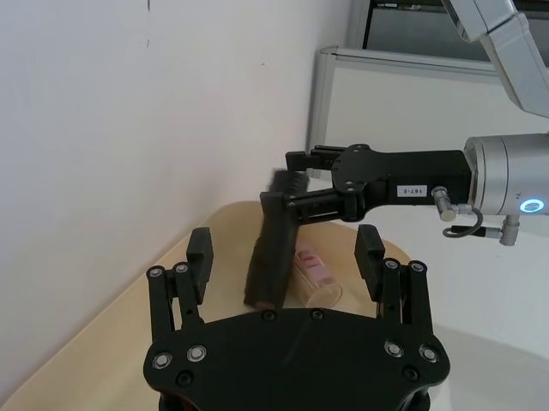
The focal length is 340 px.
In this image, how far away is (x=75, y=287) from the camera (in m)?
0.274

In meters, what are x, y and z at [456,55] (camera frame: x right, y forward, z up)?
(0.388, 0.708, 0.322)

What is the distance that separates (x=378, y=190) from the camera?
241 mm

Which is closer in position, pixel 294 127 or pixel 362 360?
pixel 362 360

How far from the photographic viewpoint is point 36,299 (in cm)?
24.5

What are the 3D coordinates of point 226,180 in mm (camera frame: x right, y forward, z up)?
(-63, 453, 36)

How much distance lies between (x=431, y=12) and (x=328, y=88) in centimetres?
27.9

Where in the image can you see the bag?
[273,253]

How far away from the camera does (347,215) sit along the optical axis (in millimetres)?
245

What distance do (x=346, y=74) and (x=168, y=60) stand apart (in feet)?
1.392

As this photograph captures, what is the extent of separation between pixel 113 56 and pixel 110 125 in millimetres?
50

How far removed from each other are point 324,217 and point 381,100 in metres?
0.464

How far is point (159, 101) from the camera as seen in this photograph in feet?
0.979

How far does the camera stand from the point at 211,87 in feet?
1.193

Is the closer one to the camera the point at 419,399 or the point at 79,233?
the point at 419,399

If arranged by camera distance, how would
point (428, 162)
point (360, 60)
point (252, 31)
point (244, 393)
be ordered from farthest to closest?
point (360, 60) > point (252, 31) > point (428, 162) > point (244, 393)

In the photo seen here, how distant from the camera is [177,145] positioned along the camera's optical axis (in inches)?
13.31

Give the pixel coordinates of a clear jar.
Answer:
(316,276)

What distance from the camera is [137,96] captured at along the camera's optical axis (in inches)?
10.82
